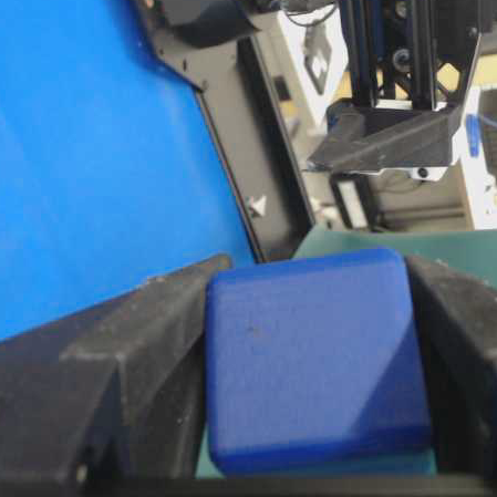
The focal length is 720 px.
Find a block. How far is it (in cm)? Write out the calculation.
Pixel: (317, 359)
Edge pixels: (206, 372), (419, 360)
Apparent size = √((419 - 206)² + (372 - 360)²) = 213 px
True size ≈ 3.4 cm
Distance = focal length × true size / apparent size = 720 × 3.4 / 213 = 11.5 cm
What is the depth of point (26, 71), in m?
0.520
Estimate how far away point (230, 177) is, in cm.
77.9
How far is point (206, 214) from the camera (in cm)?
73.5
